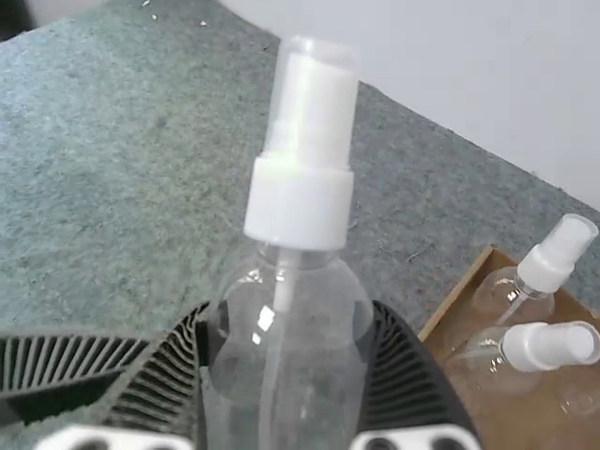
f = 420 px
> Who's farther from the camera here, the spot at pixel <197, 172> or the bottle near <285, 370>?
spot at pixel <197, 172>
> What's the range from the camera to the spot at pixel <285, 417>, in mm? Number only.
110
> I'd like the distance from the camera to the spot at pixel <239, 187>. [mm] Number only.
484
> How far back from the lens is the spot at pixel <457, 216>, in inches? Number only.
19.8
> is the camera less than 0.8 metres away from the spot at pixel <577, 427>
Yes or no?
Yes
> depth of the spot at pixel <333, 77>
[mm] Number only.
96
